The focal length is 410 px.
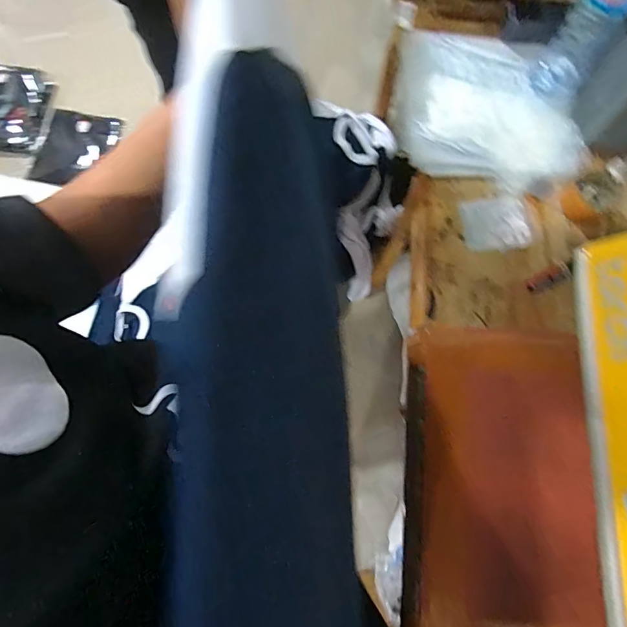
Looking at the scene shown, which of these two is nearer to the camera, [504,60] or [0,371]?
[0,371]

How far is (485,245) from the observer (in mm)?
710

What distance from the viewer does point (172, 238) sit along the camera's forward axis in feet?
3.117

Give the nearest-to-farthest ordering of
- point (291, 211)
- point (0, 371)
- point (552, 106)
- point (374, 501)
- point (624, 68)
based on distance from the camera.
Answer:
1. point (0, 371)
2. point (624, 68)
3. point (552, 106)
4. point (291, 211)
5. point (374, 501)

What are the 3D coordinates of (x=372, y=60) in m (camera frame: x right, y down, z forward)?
(0.279, -1.195, 1.952)

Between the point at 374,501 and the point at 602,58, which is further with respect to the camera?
the point at 374,501

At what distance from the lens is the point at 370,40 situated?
193.3cm

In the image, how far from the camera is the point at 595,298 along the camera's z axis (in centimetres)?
28.5

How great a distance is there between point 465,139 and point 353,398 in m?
0.970

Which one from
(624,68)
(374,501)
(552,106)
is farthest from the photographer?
(374,501)

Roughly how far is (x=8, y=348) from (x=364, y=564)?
3.481 ft

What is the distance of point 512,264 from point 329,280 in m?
0.555

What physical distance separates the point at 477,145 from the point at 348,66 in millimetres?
1610

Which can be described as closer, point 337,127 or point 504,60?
point 504,60

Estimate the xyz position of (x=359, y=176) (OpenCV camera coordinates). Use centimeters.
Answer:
(11.9, -35.2, 106.0)

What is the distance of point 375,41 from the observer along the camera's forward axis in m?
1.921

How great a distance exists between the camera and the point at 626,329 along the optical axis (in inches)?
10.63

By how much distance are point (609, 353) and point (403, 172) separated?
0.912 m

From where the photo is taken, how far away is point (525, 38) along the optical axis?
0.797 meters

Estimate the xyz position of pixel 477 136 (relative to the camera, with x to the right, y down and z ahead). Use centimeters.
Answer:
(30.0, -32.5, 75.7)

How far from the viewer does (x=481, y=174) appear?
74.4 cm

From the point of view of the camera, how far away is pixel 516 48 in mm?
807

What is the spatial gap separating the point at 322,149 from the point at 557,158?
55.9 cm
